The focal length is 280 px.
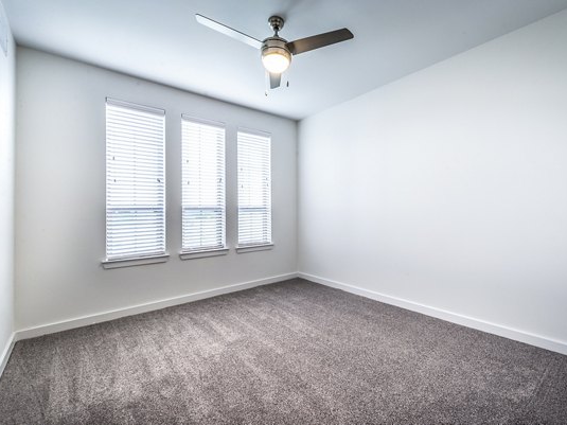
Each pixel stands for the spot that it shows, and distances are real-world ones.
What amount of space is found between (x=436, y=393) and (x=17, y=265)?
3667mm

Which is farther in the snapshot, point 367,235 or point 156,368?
point 367,235

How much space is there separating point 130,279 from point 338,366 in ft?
8.17

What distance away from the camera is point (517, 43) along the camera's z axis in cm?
244

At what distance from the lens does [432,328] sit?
9.21ft

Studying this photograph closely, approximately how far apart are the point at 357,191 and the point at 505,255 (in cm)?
186

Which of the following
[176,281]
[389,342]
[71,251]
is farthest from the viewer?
[176,281]

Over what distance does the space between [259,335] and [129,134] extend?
8.63 ft

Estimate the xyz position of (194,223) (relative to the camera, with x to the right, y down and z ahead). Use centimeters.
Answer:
(-117, 14, 380)

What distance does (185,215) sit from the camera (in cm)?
372

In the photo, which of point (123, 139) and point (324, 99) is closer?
point (123, 139)

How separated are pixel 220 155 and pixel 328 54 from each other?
196 cm

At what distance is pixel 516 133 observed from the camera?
2472mm

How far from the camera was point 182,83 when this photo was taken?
11.4ft

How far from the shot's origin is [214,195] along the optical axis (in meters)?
3.98

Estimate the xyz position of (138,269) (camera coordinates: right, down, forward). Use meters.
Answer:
(-1.68, 0.67, 3.36)

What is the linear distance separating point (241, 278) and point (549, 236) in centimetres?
355

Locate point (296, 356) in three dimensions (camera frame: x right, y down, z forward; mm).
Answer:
(108, 1192, 2334)

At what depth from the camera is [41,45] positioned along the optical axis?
2.72 meters

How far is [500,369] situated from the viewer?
2.08 meters

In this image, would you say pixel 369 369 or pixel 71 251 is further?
pixel 71 251

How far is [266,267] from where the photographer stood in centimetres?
454

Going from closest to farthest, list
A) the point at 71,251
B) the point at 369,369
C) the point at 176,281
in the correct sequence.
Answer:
1. the point at 369,369
2. the point at 71,251
3. the point at 176,281
